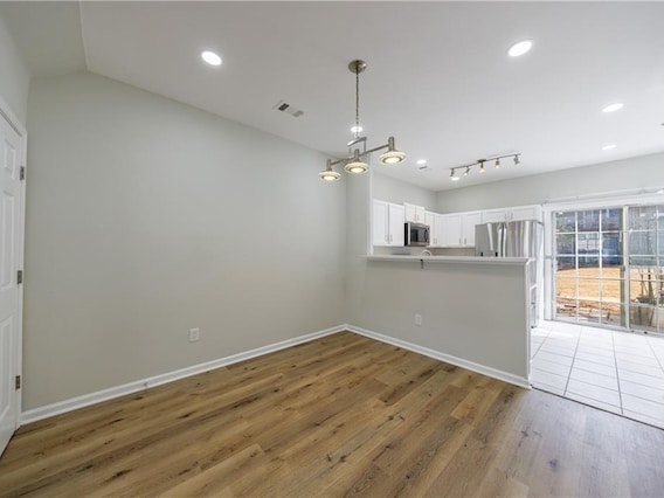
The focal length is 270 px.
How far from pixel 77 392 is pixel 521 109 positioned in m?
4.87

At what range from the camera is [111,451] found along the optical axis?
1.81 metres

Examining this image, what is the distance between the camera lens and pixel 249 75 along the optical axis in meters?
2.38

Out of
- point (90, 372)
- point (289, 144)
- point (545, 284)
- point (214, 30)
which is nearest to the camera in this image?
point (214, 30)

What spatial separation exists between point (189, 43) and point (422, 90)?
1972mm

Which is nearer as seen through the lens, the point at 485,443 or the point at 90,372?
the point at 485,443

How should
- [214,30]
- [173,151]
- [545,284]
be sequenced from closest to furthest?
[214,30] → [173,151] → [545,284]

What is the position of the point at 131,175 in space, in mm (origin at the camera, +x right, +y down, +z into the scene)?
(-1833, -671, 2544)

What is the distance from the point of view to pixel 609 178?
435 cm

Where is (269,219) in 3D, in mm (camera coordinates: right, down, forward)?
(-791, -381, 3501)

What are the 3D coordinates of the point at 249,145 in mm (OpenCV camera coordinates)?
(-992, -1253, 3331)

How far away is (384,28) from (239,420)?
3028 mm

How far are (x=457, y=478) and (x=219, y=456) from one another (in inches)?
57.4

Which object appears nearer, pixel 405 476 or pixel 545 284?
pixel 405 476

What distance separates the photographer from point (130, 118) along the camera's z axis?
2547 millimetres

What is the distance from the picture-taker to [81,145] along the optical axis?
2316 mm

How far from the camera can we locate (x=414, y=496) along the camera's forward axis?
146 cm

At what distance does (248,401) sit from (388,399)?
4.00 ft

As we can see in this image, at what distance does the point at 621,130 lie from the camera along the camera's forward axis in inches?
128

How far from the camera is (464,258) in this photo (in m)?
2.96

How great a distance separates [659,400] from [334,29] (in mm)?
3976

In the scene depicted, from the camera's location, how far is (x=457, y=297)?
309 centimetres
